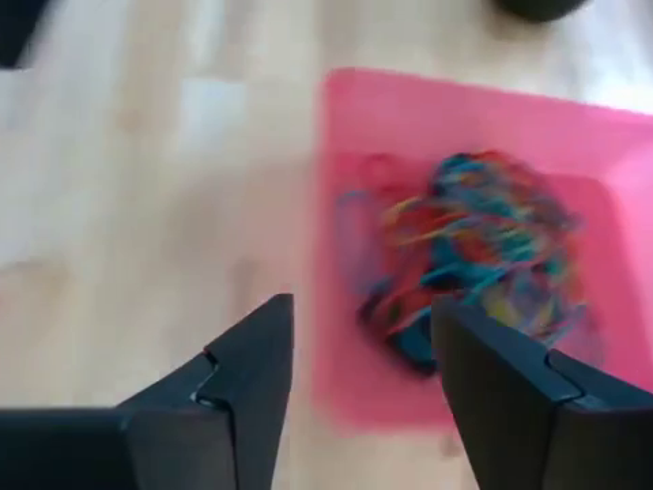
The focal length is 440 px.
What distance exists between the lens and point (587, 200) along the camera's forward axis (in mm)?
324

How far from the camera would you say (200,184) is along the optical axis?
272mm

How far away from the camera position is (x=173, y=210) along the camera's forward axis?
263 mm

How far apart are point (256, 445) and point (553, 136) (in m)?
0.292

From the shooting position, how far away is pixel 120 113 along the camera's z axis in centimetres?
27.7

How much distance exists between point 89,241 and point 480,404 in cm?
23.3

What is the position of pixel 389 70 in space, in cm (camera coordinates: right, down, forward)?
(4.8, -13.2, 33.2)

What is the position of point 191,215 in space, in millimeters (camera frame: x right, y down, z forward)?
(-80, -17, 264)

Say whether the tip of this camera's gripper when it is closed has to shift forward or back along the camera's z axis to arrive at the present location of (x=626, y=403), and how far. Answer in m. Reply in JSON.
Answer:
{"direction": "back", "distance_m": 0.049}

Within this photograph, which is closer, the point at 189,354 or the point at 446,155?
the point at 189,354

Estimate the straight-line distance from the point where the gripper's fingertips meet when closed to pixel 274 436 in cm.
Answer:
3.8

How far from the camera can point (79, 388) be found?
223 mm

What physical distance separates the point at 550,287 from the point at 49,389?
0.267 meters

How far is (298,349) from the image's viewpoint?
9.84 inches

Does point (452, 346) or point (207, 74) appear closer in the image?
point (452, 346)

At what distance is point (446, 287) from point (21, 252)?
23.2 centimetres

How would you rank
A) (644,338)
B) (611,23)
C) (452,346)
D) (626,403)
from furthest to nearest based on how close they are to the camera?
(611,23) → (644,338) → (452,346) → (626,403)

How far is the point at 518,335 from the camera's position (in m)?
0.084

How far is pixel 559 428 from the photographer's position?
6.0 centimetres

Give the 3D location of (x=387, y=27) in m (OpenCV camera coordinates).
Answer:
(0.048, -0.171, 0.346)

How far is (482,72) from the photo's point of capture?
1.146 feet

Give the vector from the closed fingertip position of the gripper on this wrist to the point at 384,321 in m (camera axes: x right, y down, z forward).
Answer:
(0.021, 0.026, 0.143)

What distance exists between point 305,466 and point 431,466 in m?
0.070

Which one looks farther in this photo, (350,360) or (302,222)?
(302,222)

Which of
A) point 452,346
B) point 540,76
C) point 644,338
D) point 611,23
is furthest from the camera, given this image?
point 611,23

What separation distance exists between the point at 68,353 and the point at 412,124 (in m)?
0.234

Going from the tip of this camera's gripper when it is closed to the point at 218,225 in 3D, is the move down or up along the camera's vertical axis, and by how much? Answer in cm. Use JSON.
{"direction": "up", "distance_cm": 2.9}
